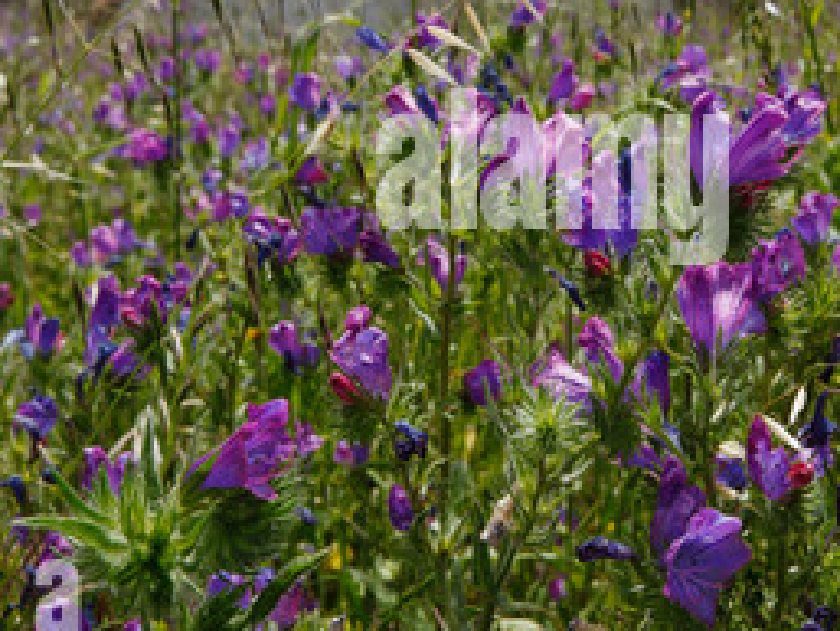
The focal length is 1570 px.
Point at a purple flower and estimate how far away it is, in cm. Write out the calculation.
Position in the image: (704, 563)
Edge pixels: (688, 609), (723, 514)
Apparent size = sqrt((723 - 688)**2 + (609 - 514)**2) = 101 px
True size ~ 3.1 cm
Depth = focal length * true size / apparent size = 1570 * 3.1 / 101 = 48.2 cm
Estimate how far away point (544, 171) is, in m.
0.53
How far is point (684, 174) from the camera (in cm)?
50.1
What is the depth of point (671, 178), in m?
0.51
